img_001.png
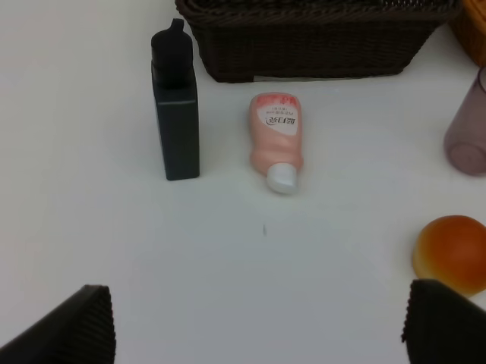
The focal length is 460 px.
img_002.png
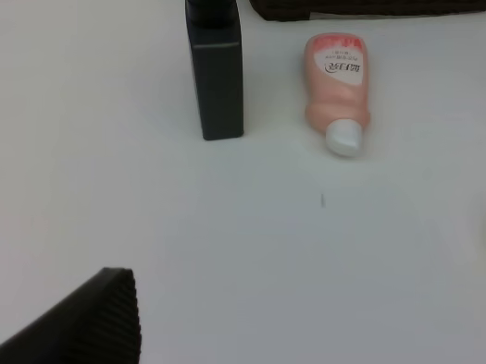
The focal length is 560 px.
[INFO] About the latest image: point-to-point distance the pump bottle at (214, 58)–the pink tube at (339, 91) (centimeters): 11.4
